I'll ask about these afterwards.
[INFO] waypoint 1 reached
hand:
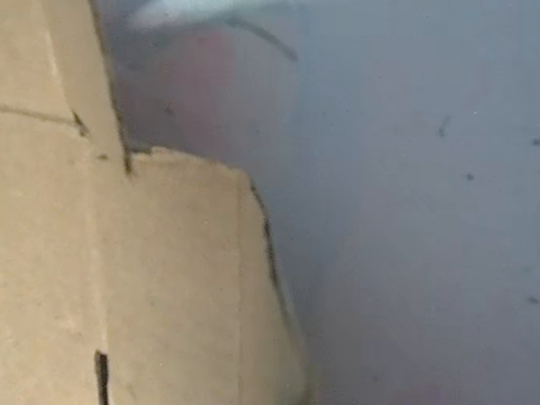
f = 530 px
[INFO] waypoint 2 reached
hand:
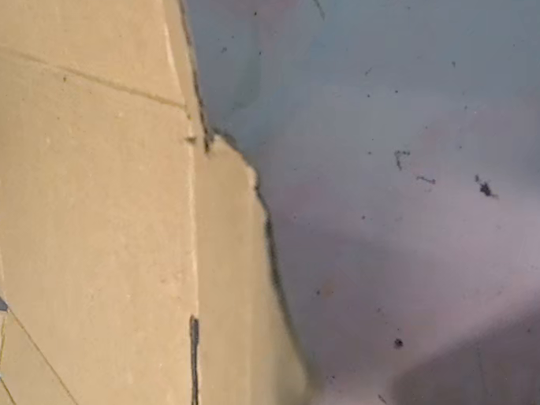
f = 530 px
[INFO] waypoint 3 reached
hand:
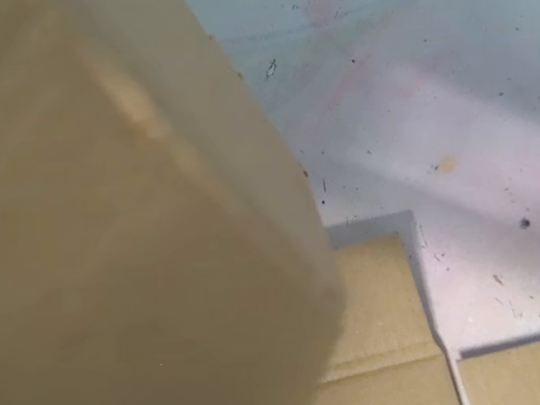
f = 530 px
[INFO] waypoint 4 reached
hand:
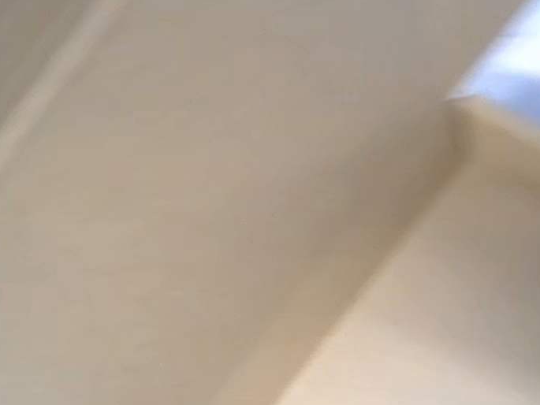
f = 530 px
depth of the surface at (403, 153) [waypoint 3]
The camera is 20.8 centimeters from the surface at (403, 153).

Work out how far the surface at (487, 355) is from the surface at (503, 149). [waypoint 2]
It's about 6.4 centimeters.

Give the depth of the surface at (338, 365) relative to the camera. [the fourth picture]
I'd say 23.2 centimeters.

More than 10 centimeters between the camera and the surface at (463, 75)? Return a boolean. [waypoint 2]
True

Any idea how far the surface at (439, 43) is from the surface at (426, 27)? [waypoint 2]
I get 0.8 centimeters.

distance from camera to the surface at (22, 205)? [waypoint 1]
I'd say 12.2 centimeters.

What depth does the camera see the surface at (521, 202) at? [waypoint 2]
Around 17.9 centimeters.

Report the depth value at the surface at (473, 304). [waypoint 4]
21.8 centimeters, roughly.

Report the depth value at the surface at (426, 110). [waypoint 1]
It's about 9.2 centimeters away.

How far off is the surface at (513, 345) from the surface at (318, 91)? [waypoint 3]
Estimated: 11.6 centimeters.

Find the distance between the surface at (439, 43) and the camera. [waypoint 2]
The depth is 19.6 centimeters.

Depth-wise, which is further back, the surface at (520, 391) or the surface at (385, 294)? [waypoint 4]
The surface at (385, 294) is further away.

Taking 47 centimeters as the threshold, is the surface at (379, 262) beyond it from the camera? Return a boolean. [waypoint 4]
False

